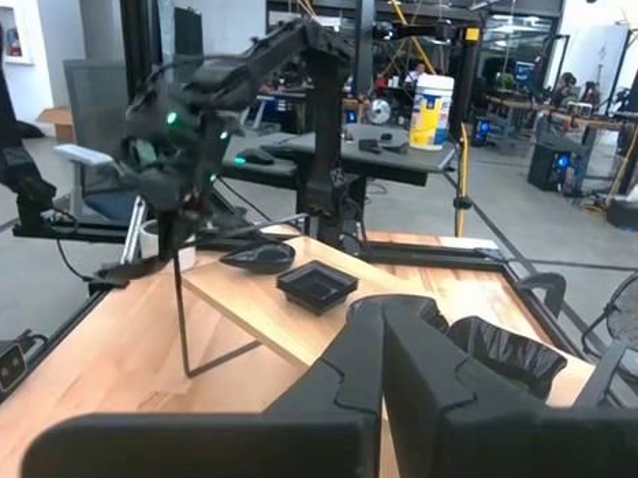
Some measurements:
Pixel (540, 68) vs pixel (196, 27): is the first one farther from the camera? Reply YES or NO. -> NO
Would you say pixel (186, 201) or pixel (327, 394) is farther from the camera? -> pixel (186, 201)
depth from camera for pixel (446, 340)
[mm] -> 82 millimeters
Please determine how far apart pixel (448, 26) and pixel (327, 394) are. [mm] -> 1509 millimeters
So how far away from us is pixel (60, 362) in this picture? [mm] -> 570 millimeters
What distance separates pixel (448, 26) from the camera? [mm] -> 1350 millimeters
